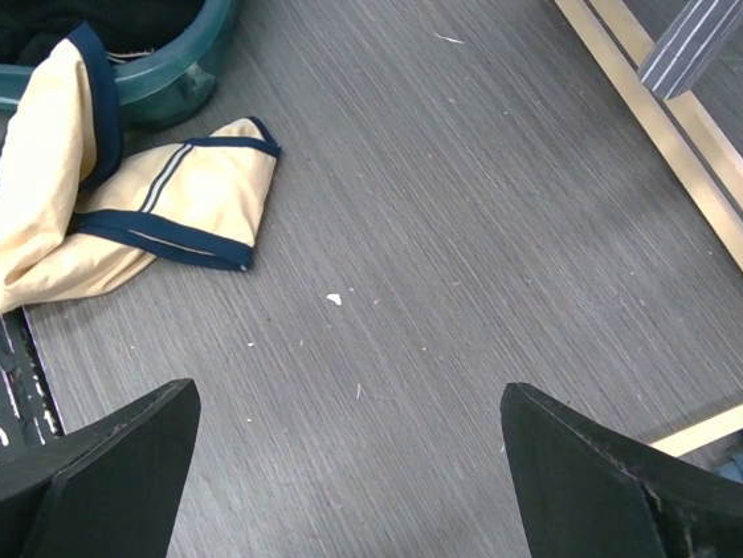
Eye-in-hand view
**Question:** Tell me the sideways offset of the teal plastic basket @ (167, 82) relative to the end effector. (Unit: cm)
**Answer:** left: 12 cm

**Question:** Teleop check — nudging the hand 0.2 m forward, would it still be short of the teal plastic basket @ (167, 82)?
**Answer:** yes

